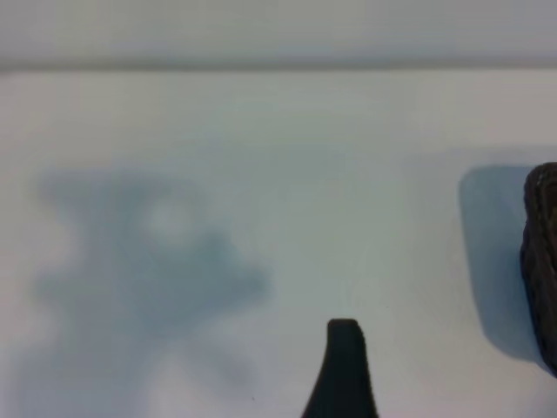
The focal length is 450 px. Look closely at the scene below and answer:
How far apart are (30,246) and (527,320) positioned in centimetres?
48.9

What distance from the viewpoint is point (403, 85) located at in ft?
1.913

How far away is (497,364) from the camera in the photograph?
0.417m

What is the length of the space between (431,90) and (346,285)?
0.962 feet

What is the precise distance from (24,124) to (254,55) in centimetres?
28.3

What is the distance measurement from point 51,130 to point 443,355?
18.87 inches

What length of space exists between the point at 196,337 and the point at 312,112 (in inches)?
11.56

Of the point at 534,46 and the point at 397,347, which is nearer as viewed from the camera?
the point at 397,347

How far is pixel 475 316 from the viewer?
43.6 centimetres

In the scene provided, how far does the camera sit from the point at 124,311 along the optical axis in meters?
0.425

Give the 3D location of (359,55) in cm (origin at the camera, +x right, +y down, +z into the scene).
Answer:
(9.9, -18.5, 58.7)

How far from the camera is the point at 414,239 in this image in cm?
46.8

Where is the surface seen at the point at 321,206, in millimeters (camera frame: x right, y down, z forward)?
(40, 10, 483)

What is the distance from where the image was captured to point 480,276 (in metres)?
0.453

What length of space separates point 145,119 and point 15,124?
0.476ft

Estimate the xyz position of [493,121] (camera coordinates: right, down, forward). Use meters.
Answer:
(0.260, -0.094, 0.561)

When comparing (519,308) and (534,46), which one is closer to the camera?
(519,308)

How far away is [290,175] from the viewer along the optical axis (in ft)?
1.643

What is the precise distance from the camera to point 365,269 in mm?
452

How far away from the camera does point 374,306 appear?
43.6cm
